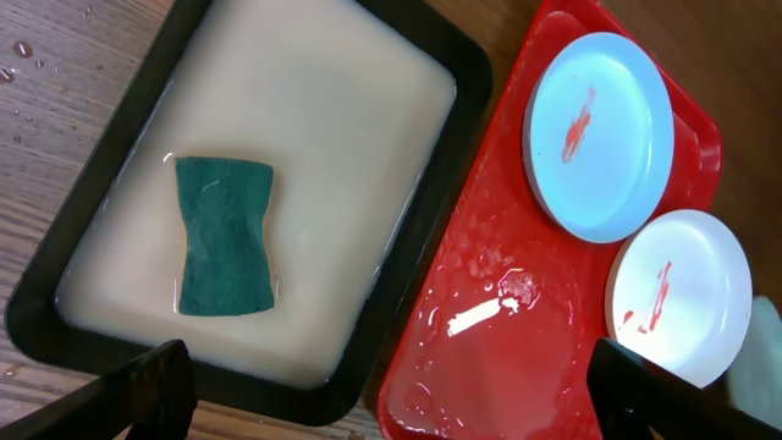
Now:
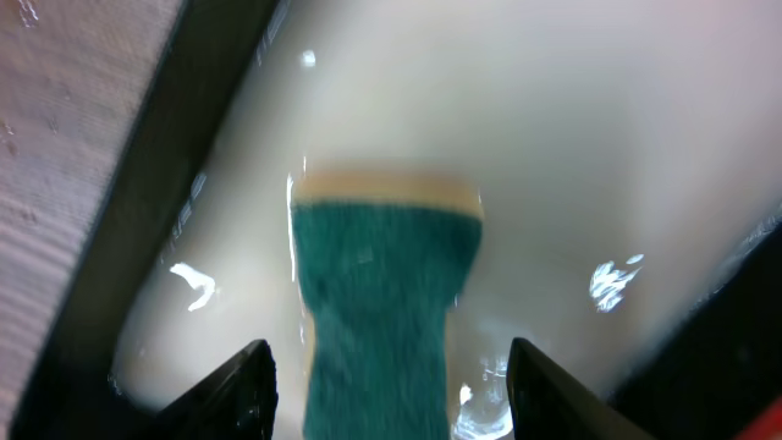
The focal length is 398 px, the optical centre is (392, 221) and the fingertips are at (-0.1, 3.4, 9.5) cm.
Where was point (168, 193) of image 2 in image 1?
[101, 182]
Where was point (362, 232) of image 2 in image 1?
[213, 169]
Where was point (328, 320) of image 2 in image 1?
[195, 227]
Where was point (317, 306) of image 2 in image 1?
[189, 219]
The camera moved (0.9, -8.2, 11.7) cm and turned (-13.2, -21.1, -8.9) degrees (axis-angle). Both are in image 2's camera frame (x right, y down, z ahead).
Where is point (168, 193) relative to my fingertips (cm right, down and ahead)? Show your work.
Same point in image 1: (101, 182)
Lens distortion: small
Corrected for the turn = (101, 182) rotated by (13.2, 21.1, 8.9) degrees = (290, 70)
Disparity in y = 70 − 193 = -123 px
Pixels from centre = 70 − 221 = -151 px
Depth = (focal length × move down − pixels from centre × move ahead) ÷ disparity = (398 × (-8.2) − (-151) × 11.7) ÷ (-123) = (-3263.6 − (-1766.7)) ÷ (-123) = -1496.9 ÷ (-123) = 12.2 cm
Right of the camera = (x − centre x) × depth ÷ focal length = (168 − 392) × 12.2 ÷ 398 = -6.9 cm
Down from the camera = (y − centre y) × depth ÷ focal length = (193 − 221) × 12.2 ÷ 398 = -0.9 cm
Offset = (right, down, depth) − fingertips = (-6.9, -0.9, 12.2) − (-0.1, 3.4, 9.5) = (-6.8, -4.3, 2.7) cm
Between the fingers? no
